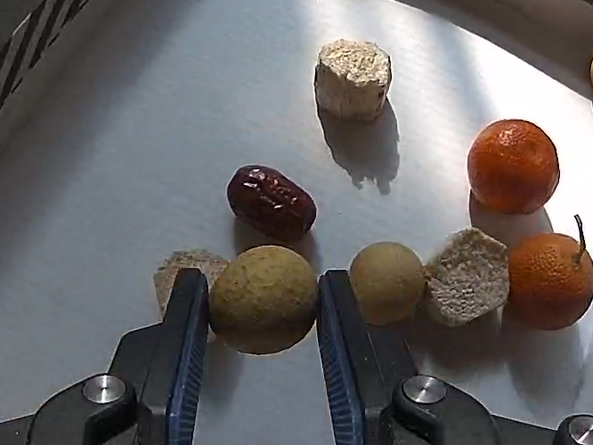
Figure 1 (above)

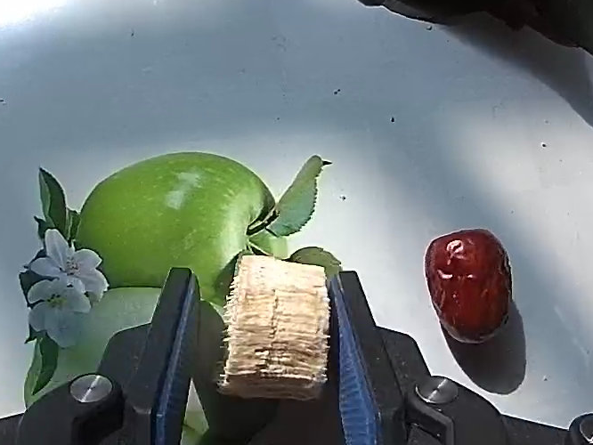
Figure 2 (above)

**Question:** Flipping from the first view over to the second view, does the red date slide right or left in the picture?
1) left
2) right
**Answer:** 2) right

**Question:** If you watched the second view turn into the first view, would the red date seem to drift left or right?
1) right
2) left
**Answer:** 2) left

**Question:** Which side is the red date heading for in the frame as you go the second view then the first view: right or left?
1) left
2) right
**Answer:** 1) left

